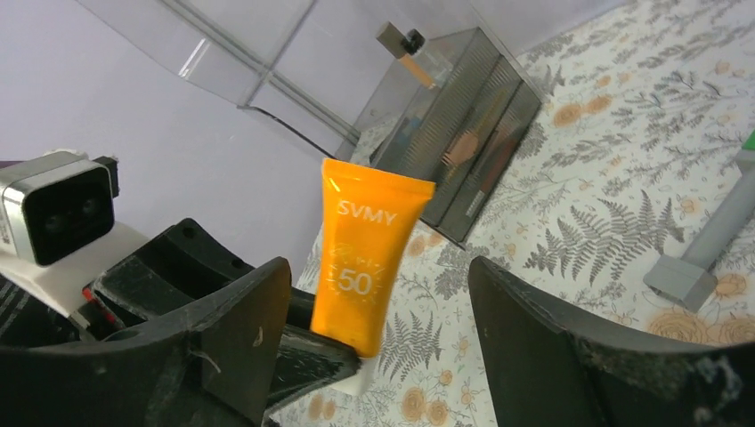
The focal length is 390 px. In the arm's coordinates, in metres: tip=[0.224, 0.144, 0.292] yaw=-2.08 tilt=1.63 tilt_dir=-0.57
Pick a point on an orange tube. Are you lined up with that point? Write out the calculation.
Orange tube: at (376, 200)
Going straight down, the gripper lands at: (663, 424)
Error right in the picture ≈ 0.009 m (as if seen from straight overhead; perspective puts the point's pixel left of the landing spot)
Error up in the picture ≈ 0.023 m
Picture right, in the arm's axes = (cos(yaw), sin(yaw)) = (cos(-2.08), sin(-2.08)) = (-0.487, -0.873)
Picture up, in the arm's axes = (-sin(yaw), cos(yaw)) = (0.873, -0.487)
Move = error right · picture right + error up · picture up = 0.009 · (-0.487, -0.873) + 0.023 · (0.873, -0.487) = (0.016, -0.019) m
Goal = tip + move = (0.224, 0.144) + (0.016, -0.019) = (0.240, 0.125) m
Distance to move = √(0.016² + (-0.019)²) = 0.025 m
Lined up (within 0.02 m)? 0.025 ≥ 0.02, so no
